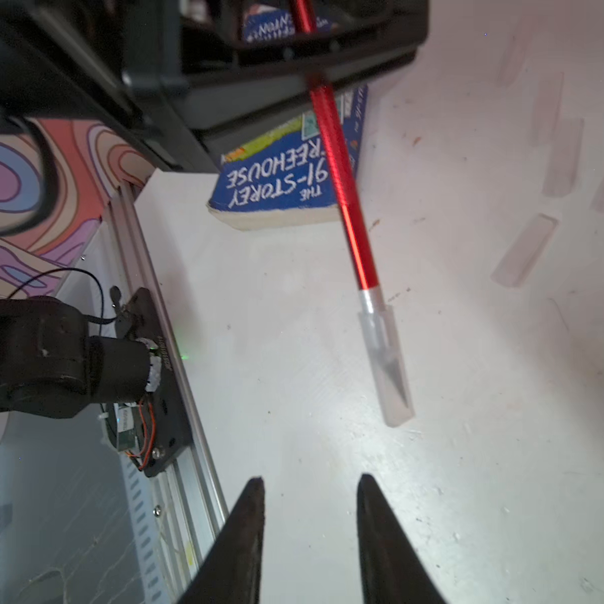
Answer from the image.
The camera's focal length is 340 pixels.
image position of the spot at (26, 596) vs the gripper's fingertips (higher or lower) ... lower
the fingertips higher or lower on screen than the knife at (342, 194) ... lower
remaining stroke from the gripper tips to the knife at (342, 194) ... 5.5 centimeters
